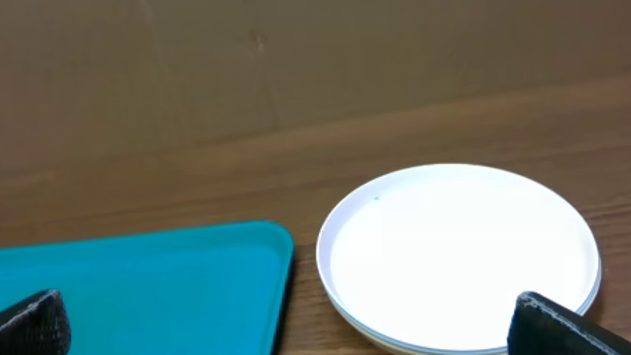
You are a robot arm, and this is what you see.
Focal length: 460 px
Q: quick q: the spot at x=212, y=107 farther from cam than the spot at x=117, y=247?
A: yes
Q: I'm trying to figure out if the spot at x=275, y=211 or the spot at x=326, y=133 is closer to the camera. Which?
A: It's the spot at x=275, y=211.
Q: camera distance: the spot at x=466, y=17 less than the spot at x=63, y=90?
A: yes
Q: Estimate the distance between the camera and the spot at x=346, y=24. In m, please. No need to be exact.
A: Estimated at 0.57m.
